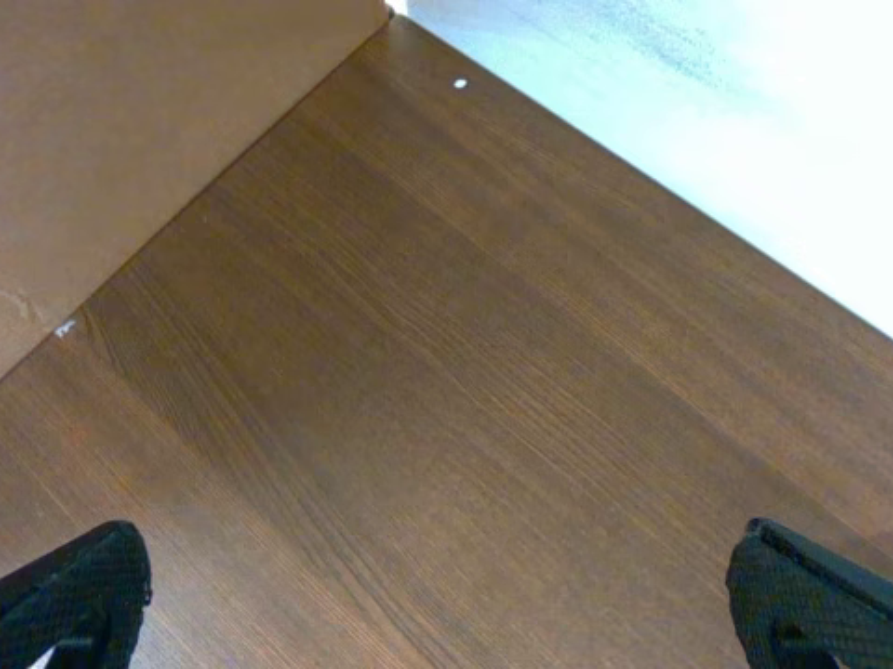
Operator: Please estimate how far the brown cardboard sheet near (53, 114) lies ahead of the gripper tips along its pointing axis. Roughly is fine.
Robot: About 34 cm
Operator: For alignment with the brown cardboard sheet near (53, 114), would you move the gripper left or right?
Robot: Left
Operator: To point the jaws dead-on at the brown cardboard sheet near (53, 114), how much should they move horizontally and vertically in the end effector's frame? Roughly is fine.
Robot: Left by 26 cm and up by 3 cm
